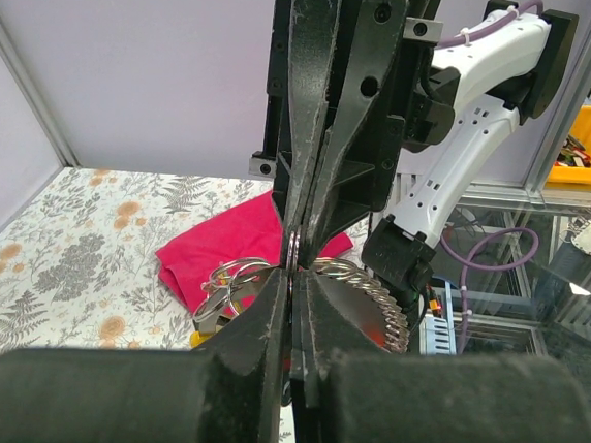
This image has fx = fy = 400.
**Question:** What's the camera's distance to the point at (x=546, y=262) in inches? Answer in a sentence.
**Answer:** I'd say 26.0 inches.

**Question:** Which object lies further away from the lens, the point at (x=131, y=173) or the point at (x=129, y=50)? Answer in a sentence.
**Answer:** I think the point at (x=131, y=173).

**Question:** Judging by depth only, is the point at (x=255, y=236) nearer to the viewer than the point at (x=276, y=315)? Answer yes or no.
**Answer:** no

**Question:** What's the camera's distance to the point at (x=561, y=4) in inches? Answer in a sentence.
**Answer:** The point at (x=561, y=4) sits about 23.1 inches away.

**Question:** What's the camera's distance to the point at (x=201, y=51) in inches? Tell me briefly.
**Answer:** Roughly 28.7 inches from the viewpoint.

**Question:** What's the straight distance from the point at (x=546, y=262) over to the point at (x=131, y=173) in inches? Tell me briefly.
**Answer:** Best guess: 32.8 inches.

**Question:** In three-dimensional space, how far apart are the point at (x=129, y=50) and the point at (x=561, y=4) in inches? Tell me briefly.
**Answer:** Roughly 28.4 inches in a straight line.

